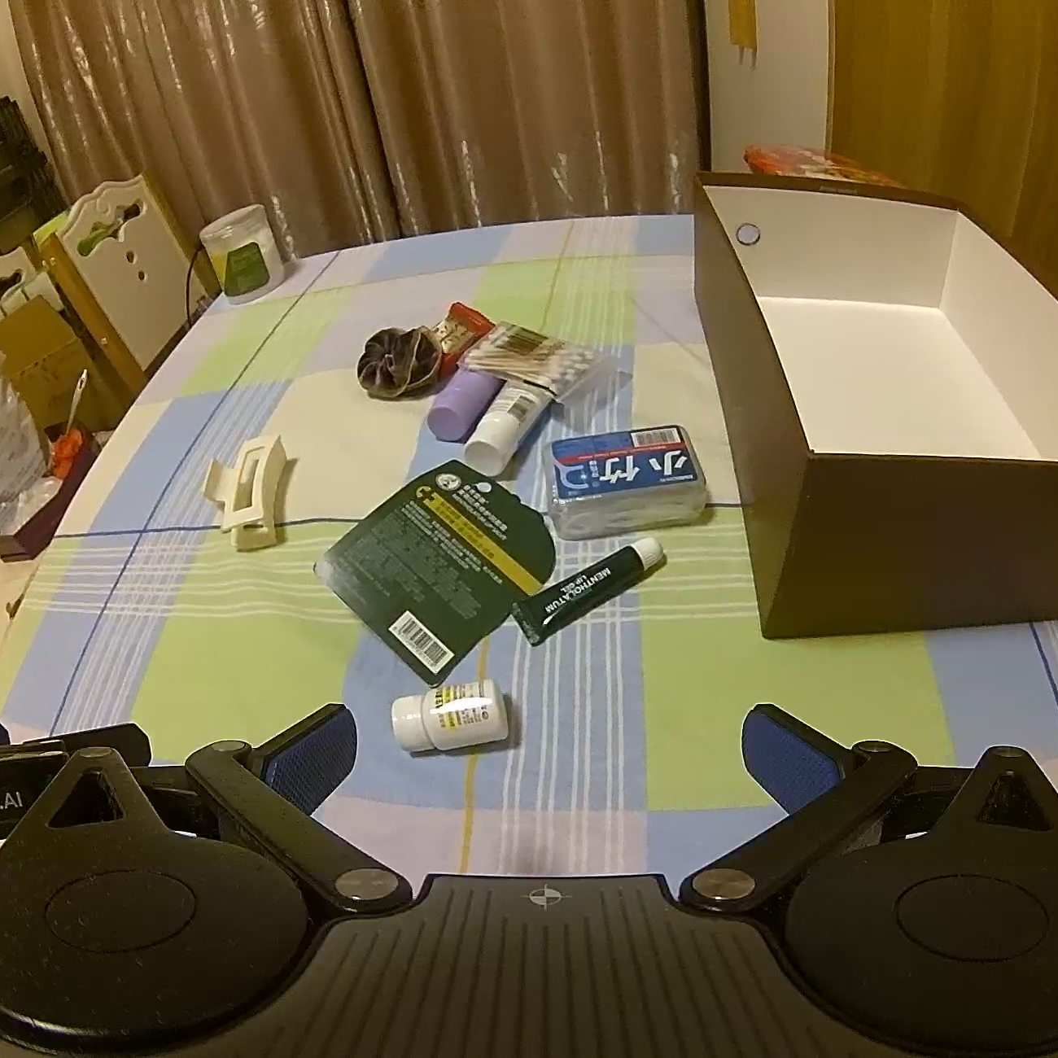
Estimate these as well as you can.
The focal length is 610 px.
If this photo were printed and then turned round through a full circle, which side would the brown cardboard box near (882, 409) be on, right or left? right
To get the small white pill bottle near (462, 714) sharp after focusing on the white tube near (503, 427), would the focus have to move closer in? yes
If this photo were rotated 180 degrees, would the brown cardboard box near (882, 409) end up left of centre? yes
